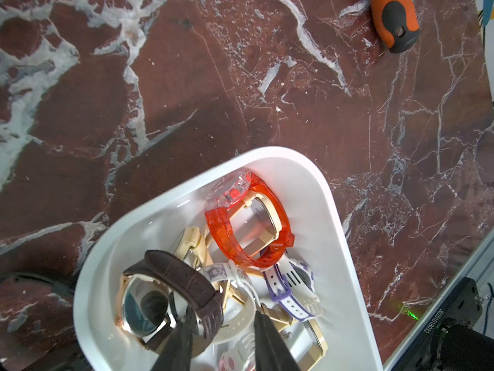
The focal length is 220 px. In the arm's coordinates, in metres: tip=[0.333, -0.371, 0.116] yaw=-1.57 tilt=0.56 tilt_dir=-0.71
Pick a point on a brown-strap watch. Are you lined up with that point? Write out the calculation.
Brown-strap watch: at (161, 268)
Where the gripper would land: (202, 292)
Error right in the image ≈ -0.021 m
Error up in the image ≈ 0.011 m
Image right, in the arm's axes = (cos(yaw), sin(yaw)) = (cos(-1.57), sin(-1.57)) = (0.001, -1.000)
Image up, in the arm's axes = (-sin(yaw), cos(yaw)) = (1.000, 0.001)
Move = error right * image right + error up * image up = -0.021 * (0.001, -1.000) + 0.011 * (1.000, 0.001) = (0.011, 0.021) m
Target = tip + move = (0.333, -0.371) + (0.011, 0.021) = (0.344, -0.350) m
Distance to move = sqrt(0.011^2 + 0.021^2) = 0.024 m
Lined up (within 0.02 m)? 0.024 >= 0.02, so no
